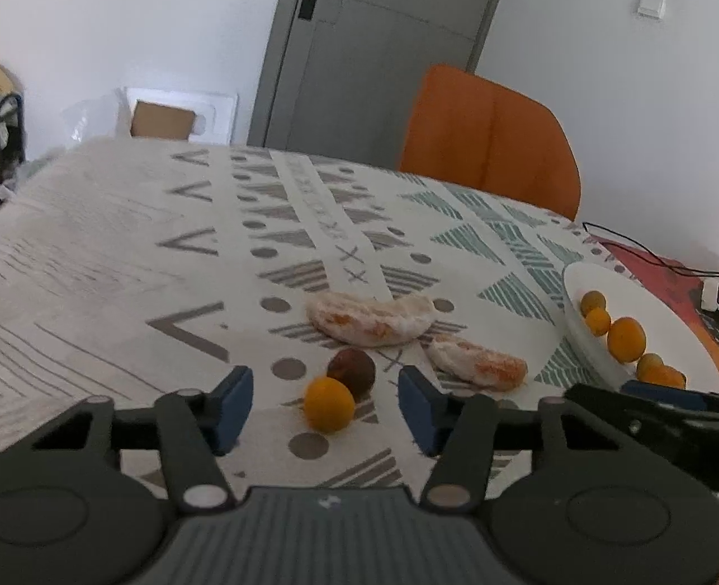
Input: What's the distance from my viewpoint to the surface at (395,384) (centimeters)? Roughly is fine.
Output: Roughly 22 cm
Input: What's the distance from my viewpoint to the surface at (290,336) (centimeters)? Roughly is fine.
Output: Roughly 23 cm
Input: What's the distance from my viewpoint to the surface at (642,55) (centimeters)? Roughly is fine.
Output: Roughly 83 cm
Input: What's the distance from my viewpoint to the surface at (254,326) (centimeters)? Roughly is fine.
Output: Roughly 22 cm
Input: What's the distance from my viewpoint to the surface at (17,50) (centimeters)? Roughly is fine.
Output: Roughly 98 cm
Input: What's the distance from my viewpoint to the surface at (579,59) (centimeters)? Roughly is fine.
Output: Roughly 105 cm
